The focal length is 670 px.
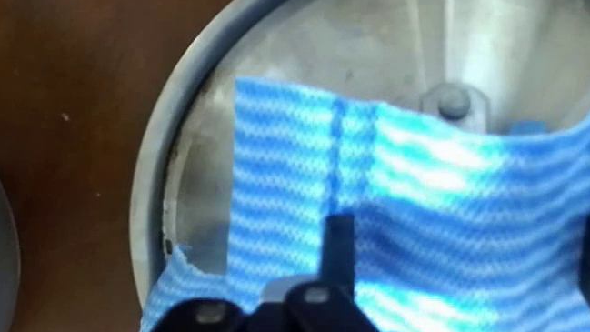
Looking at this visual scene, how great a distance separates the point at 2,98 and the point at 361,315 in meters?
0.15

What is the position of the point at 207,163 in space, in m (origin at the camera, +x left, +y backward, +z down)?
(0.027, -0.211, -0.001)

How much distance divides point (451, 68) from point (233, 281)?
0.09 meters

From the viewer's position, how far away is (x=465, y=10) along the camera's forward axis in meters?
0.19

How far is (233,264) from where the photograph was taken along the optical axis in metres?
0.18

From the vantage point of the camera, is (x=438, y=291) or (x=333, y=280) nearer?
(x=333, y=280)

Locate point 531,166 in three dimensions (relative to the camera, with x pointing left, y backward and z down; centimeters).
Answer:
(-5.6, -15.5, 0.0)

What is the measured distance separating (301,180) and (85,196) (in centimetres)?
8.1

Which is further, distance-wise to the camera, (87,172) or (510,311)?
(87,172)

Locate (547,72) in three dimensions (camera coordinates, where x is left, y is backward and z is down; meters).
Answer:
(-0.075, -0.194, -0.028)

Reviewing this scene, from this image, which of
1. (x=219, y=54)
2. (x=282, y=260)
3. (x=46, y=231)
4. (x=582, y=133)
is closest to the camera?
(x=582, y=133)

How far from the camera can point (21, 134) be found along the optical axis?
213 millimetres

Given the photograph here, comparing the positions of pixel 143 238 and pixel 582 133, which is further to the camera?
pixel 143 238

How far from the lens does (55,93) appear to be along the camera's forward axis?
209mm

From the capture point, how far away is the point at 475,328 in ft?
0.53

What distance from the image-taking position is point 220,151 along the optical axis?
0.687ft

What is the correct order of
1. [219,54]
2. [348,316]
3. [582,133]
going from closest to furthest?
[348,316] → [582,133] → [219,54]

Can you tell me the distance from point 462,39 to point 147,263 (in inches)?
4.70

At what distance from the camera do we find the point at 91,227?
0.22 meters

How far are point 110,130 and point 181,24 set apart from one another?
0.131 ft

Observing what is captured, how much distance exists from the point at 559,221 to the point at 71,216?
0.15 meters

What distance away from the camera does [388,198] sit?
0.545 feet

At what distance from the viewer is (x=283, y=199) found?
175mm
